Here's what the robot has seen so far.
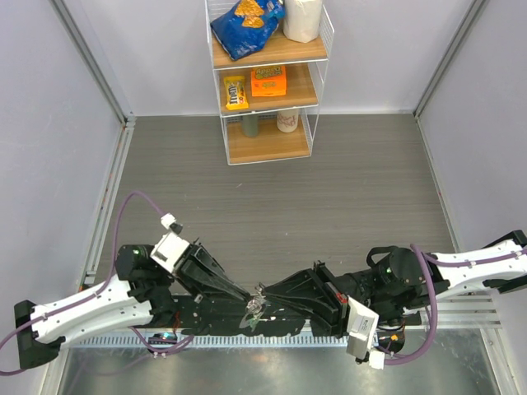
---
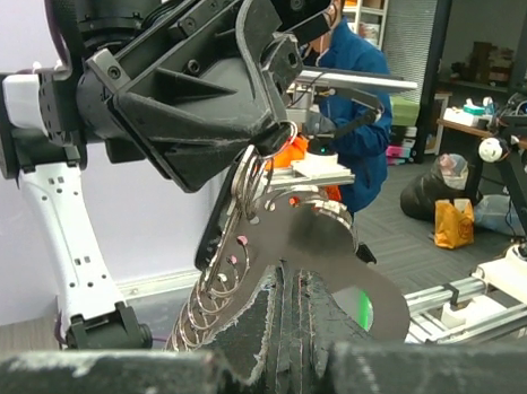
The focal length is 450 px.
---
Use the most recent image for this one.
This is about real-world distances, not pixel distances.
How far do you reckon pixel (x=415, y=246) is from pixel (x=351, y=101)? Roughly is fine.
Just about 182 cm.
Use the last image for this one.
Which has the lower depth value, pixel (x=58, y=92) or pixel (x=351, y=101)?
Pixel (x=58, y=92) is in front.
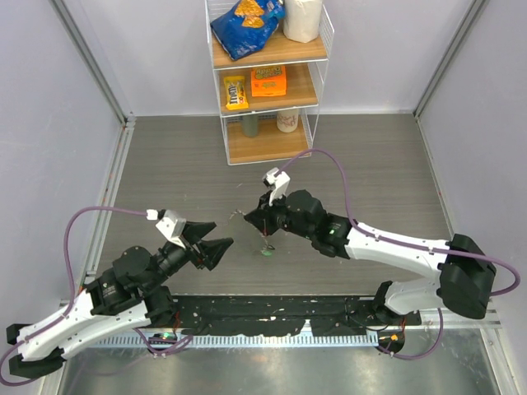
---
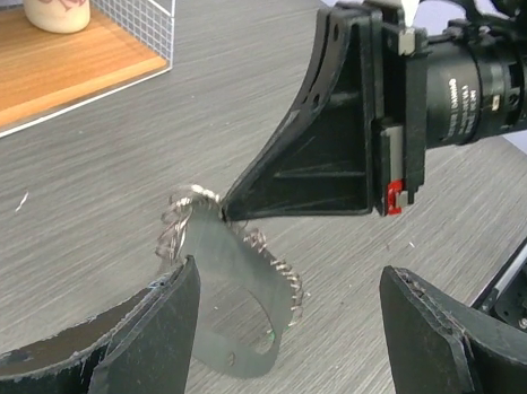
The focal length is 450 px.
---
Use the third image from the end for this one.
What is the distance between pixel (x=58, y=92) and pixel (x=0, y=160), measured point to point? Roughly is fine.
It comes to 29 cm.
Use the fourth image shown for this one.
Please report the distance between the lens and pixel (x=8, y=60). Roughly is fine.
Depth: 55 cm.
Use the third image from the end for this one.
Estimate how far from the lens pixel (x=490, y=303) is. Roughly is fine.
The camera is 81 cm from pixel (x=490, y=303).
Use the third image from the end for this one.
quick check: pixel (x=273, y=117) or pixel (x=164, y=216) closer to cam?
Pixel (x=273, y=117).
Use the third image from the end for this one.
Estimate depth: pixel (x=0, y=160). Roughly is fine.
Depth: 54 cm.
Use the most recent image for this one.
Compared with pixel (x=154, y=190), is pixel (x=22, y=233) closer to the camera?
Yes
